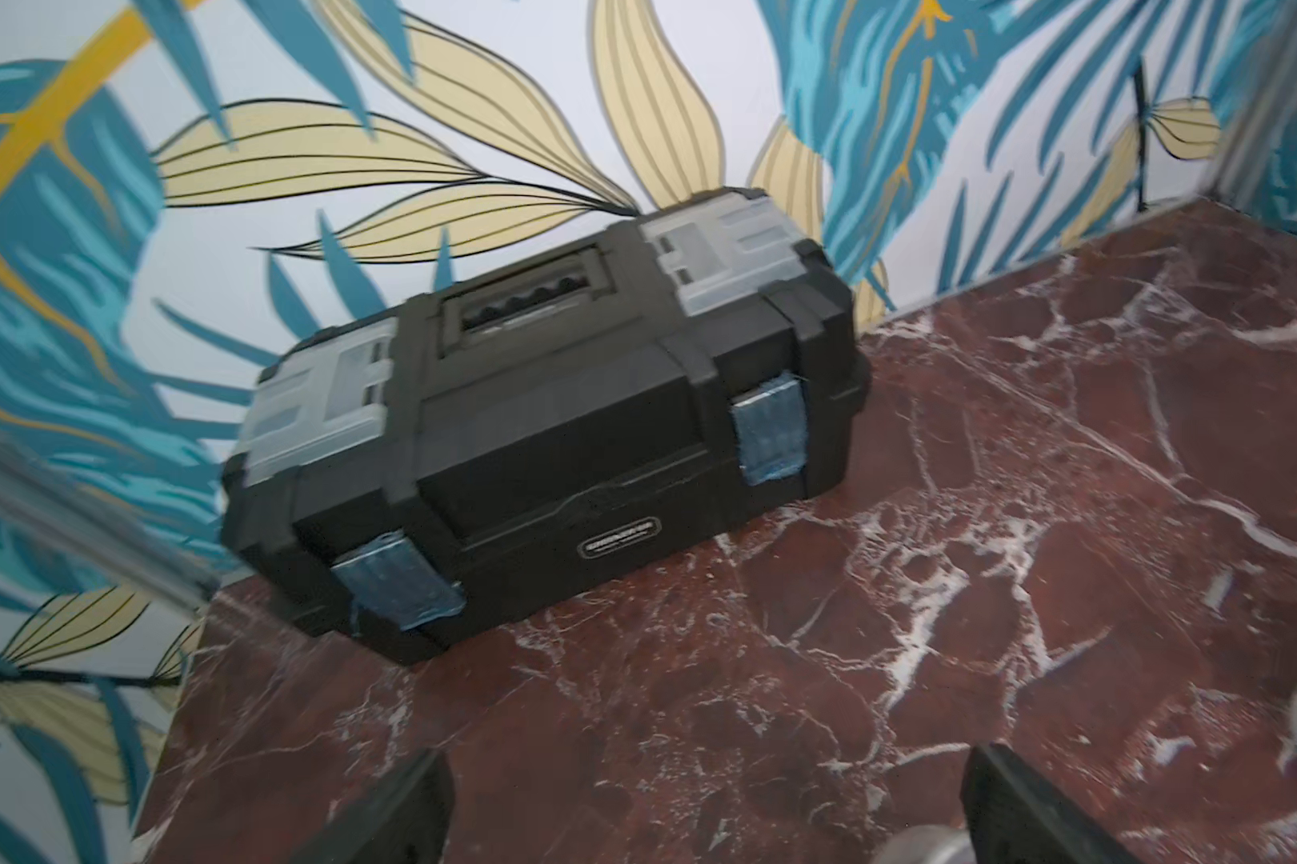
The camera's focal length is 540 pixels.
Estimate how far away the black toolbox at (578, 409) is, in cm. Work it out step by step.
True size ~ 37.9 cm
Opposite edges: (236, 552), (851, 296)
Apparent size = sqrt((851 - 236)**2 + (552 - 296)**2) = 666 px
Depth = focal length * true size / apparent size = 540 * 37.9 / 666 = 30.7 cm
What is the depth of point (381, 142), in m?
0.38
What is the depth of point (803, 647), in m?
0.38
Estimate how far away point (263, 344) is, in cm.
43.1
